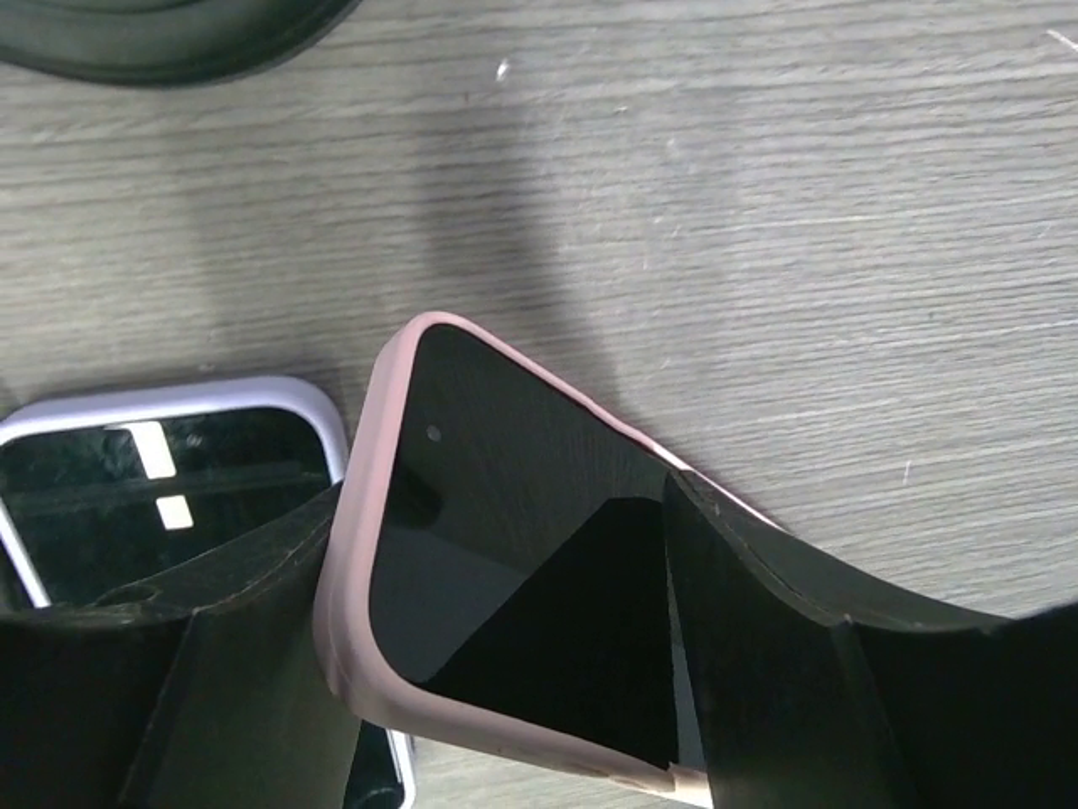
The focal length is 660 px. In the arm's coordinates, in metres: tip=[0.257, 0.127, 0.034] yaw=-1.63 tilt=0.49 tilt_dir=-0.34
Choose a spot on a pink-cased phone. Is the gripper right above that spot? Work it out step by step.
Pink-cased phone: at (443, 557)
Where the gripper would land: (529, 483)
Offset right in the image ≈ -0.019 m
Offset up in the image ≈ 0.011 m (measured in the arm's xy plane; from this camera angle, the point appears below the landing spot)
Image right, in the arm's axes = (cos(yaw), sin(yaw)) = (cos(-1.63), sin(-1.63)) = (-0.059, -0.998)
Image up, in the arm's axes = (-sin(yaw), cos(yaw)) = (0.998, -0.059)
Move = offset right × image right + offset up × image up = -0.019 × (-0.059, -0.998) + 0.011 × (0.998, -0.059) = (0.012, 0.018) m
New position = tip + move = (0.257, 0.127) + (0.012, 0.018) = (0.269, 0.145) m
Length of the move = √(0.012² + 0.018²) = 0.022 m
Lined up (within 0.02 m)? 0.022 ≥ 0.02, so no
